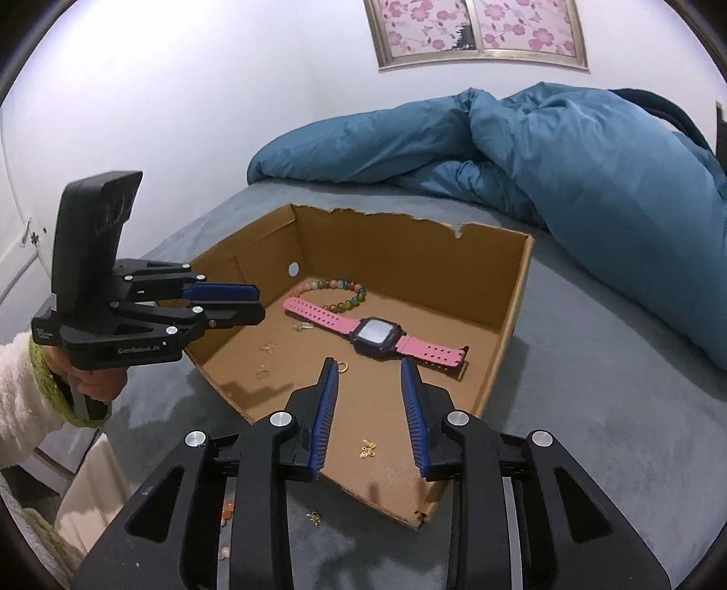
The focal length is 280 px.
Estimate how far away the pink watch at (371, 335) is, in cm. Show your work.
Real size ≈ 3.9 cm
Opposite edges: (365, 355), (378, 318)
Apparent size = √((378 - 365)² + (355 - 318)²) = 39 px
Depth = focal length × real size / apparent size = 280 × 3.9 / 39 = 28.0 cm
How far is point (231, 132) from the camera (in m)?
1.36
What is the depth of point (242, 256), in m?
0.30
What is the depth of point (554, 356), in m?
0.23
